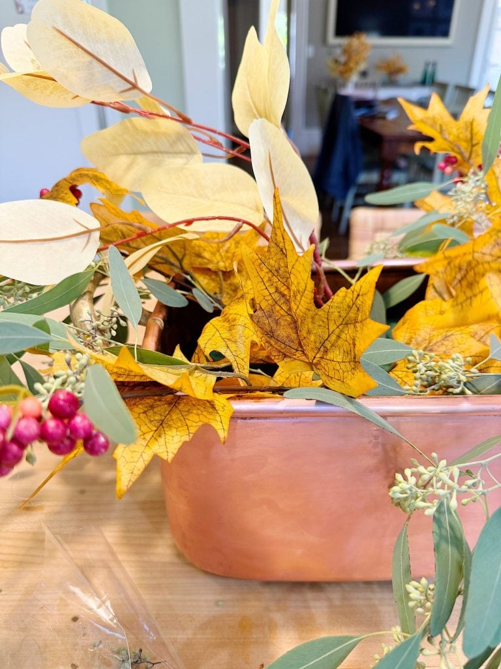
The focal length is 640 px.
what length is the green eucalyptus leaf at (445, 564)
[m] 0.090m.
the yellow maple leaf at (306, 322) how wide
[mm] 132mm.
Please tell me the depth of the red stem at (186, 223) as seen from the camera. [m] 0.527m.
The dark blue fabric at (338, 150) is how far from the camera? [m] 4.253m.
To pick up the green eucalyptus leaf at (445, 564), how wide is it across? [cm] 1.8cm.
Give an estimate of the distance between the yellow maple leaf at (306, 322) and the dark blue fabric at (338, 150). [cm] 400.8cm.
